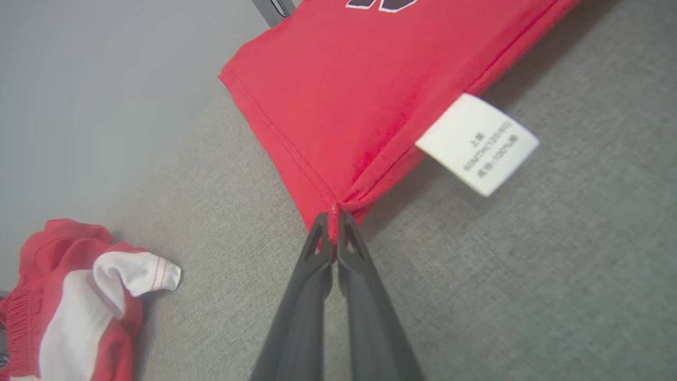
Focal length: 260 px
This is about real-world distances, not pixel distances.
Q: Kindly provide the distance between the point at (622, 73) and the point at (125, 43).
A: The distance is about 63.9 centimeters.
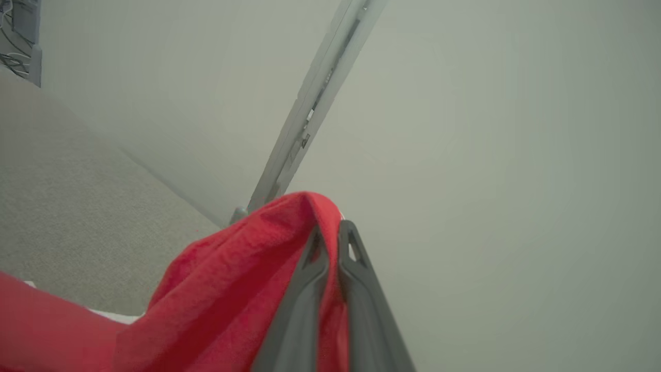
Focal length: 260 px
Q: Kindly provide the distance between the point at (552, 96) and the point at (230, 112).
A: The distance is about 63.0 centimeters.
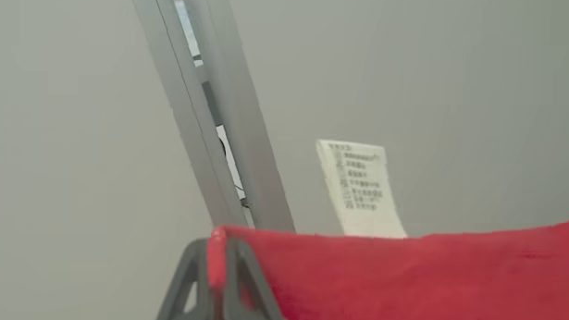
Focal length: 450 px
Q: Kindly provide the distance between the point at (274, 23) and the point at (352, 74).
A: The distance is about 8.5 centimeters.
